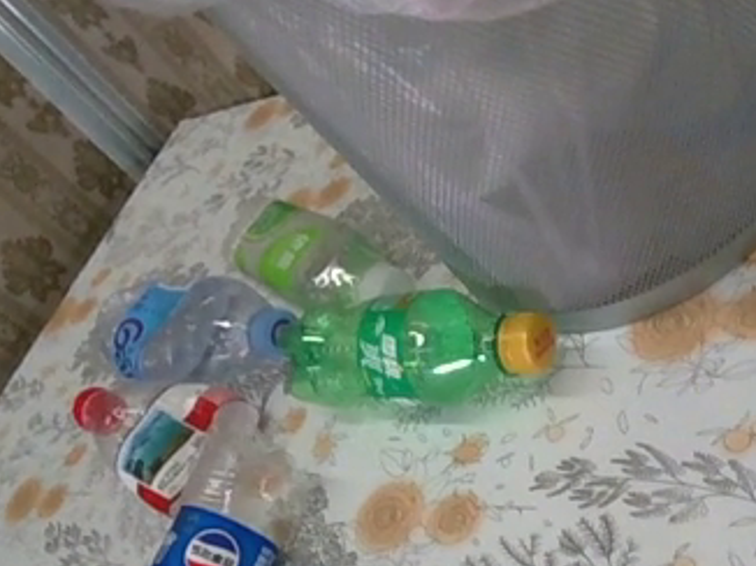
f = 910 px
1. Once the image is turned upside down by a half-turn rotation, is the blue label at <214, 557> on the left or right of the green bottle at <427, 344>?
right
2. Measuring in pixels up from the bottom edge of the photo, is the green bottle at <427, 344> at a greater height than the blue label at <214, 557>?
yes
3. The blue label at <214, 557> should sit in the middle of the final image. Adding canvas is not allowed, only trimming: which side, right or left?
right
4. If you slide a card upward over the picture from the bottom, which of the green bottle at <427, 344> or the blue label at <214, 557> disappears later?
the green bottle
